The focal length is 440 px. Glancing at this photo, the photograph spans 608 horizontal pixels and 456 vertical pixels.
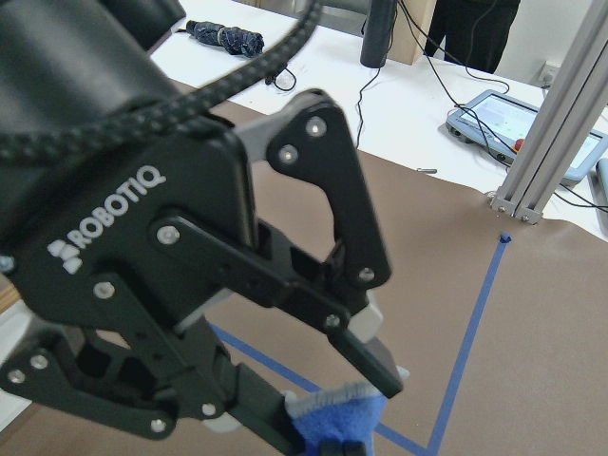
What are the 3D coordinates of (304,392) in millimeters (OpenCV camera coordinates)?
(-1, 164, 434)

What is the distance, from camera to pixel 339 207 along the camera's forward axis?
137 millimetres

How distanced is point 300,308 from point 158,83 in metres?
0.081

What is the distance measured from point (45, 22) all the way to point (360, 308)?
12.6 centimetres

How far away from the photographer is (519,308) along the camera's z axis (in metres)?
0.524

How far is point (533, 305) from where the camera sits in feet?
1.730

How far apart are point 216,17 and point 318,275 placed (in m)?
1.418

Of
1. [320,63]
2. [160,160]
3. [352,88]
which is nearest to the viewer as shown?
[160,160]

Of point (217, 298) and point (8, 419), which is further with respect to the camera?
point (8, 419)

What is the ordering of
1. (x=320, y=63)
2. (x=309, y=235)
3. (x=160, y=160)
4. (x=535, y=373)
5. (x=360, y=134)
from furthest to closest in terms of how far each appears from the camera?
(x=320, y=63) → (x=360, y=134) → (x=309, y=235) → (x=535, y=373) → (x=160, y=160)

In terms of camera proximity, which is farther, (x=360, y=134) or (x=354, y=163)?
(x=360, y=134)

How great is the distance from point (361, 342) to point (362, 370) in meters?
0.013

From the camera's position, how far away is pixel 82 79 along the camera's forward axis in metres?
0.110

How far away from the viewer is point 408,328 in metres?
0.493

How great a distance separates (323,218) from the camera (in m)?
0.613

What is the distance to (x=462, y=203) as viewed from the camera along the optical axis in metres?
0.652

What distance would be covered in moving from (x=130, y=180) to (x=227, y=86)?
3.7 cm

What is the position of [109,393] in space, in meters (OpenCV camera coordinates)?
(-0.068, 0.058, 0.152)

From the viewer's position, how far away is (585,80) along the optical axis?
0.484m

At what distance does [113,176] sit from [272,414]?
4.22 inches

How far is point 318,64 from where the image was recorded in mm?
1188

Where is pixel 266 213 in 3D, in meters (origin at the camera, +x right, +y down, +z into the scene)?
(-0.054, -0.019, 0.613)

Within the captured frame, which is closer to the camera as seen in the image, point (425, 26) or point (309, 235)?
point (309, 235)
